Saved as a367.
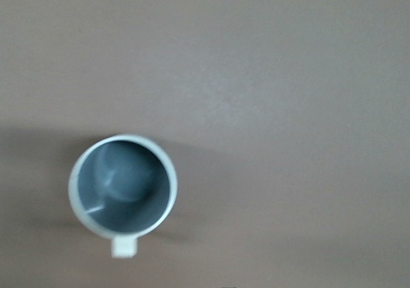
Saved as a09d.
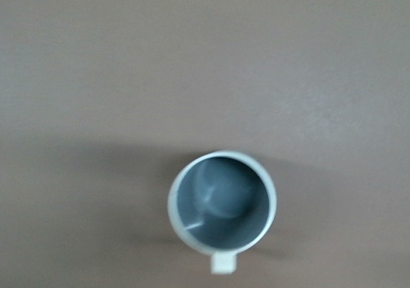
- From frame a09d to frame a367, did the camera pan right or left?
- Right
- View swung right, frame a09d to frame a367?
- Yes
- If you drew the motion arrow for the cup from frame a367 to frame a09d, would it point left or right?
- Right
